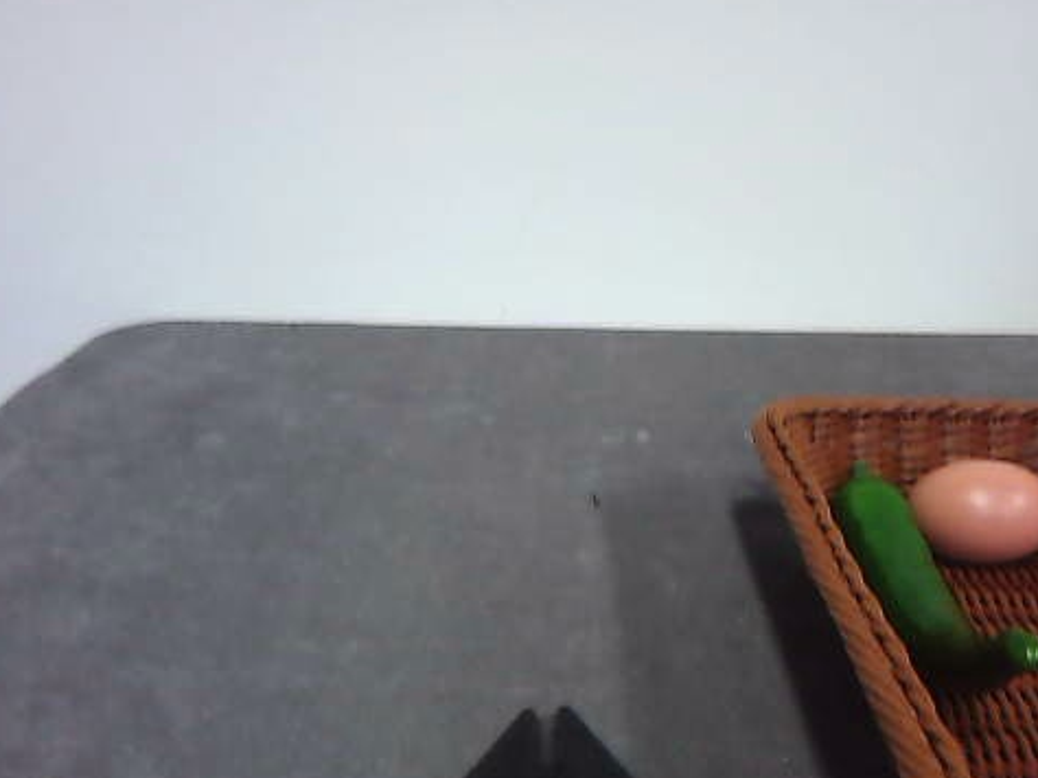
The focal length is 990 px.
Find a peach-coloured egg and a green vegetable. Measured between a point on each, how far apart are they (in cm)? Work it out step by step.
Peach-coloured egg: pixel (986, 511), depth: about 39.9 cm
Green vegetable: pixel (953, 654), depth: about 31.8 cm
Gap in the image plane: about 6.4 cm
Depth gap = 39.9 - 31.8 = 8.1 cm
Straight-line distance = sqrt(gap in the image plane^2 + depth gap^2) = sqrt(6.4^2 + 8.1^2) = 10.3 cm
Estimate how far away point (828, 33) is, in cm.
66.6
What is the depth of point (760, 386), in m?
0.642
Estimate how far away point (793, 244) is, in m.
0.729
